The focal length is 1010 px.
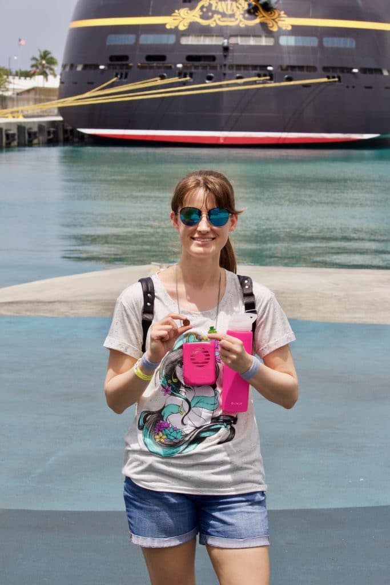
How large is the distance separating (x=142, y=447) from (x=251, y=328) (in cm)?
38

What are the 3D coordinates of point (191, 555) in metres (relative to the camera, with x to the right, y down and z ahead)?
(-0.01, 0.61, 2.33)

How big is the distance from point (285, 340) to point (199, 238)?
0.33 meters

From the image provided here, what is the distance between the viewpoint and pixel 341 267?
486 inches

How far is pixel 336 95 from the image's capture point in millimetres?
52094

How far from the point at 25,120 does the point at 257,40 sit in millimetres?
15224

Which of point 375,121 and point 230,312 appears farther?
point 375,121

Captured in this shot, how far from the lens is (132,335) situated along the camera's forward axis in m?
2.43

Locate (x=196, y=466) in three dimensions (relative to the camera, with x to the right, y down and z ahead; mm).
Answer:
(3, 398, 2307)

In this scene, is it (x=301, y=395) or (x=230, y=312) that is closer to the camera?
(x=230, y=312)

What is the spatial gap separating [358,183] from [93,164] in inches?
477

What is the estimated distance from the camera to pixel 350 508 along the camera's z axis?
150 inches

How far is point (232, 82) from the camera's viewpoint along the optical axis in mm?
51094

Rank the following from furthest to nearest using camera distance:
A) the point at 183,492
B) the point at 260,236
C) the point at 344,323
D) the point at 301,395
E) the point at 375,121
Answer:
the point at 375,121
the point at 260,236
the point at 344,323
the point at 301,395
the point at 183,492

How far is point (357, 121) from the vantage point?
52.2 metres

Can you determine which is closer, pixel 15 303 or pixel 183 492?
pixel 183 492

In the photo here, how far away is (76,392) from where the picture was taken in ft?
18.4

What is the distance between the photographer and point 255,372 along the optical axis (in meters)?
2.30

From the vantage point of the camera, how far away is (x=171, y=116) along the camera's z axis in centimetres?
5159

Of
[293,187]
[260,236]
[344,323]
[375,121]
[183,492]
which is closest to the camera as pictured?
[183,492]

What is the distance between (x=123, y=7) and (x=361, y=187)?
29430 millimetres

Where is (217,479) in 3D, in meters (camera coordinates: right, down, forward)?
(0.05, 0.43, 2.29)

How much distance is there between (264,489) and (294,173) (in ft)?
104
